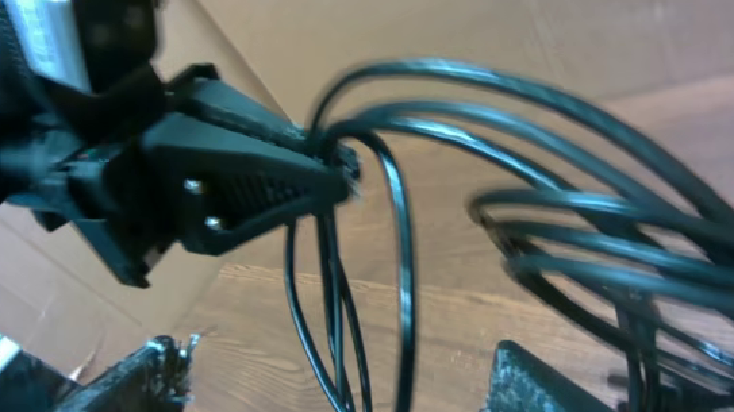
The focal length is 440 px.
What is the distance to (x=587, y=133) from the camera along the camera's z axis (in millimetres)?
668

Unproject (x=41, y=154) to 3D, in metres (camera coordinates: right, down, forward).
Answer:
(-0.150, -0.024, 0.192)

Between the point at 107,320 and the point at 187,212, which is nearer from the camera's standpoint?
the point at 187,212

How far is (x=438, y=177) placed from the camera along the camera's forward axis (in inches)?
31.72

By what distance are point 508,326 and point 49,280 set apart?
2.712 feet

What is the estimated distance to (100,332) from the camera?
86.5 centimetres

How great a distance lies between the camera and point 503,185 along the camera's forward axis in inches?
27.23

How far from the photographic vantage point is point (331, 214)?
18.4cm

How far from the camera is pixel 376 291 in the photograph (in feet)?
2.248

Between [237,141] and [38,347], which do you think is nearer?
[237,141]

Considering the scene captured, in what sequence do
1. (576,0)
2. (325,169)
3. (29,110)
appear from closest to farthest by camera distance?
(325,169) → (29,110) → (576,0)

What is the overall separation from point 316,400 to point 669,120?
23.75 inches

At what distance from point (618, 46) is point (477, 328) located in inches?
17.77

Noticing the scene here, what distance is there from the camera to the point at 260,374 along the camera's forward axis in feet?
2.290

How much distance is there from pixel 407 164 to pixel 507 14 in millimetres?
336

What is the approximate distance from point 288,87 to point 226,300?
52.5 centimetres

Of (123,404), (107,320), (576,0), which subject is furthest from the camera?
(107,320)

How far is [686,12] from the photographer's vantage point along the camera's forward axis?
1.876ft

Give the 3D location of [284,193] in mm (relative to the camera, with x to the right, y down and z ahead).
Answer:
(-33, -5, 176)

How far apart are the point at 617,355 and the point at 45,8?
49.6 cm

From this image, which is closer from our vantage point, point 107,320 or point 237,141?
point 237,141

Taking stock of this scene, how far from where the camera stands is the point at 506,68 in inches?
29.49

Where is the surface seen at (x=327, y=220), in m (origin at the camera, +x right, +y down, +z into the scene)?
(-0.017, 0.006, 0.186)
